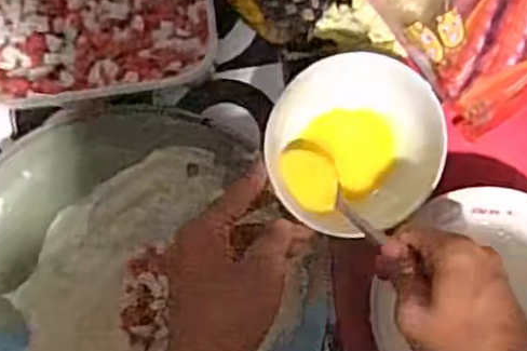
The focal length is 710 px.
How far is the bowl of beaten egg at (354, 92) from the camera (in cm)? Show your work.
Opposite edges: (358, 51), (357, 238)
Physical size ≈ 12.9 cm
Apparent size = √((358 − 357)² + (238 − 51)²) = 187 px
Depth = focal length × physical size / apparent size = 710 × 12.9 / 187 = 49.0 cm
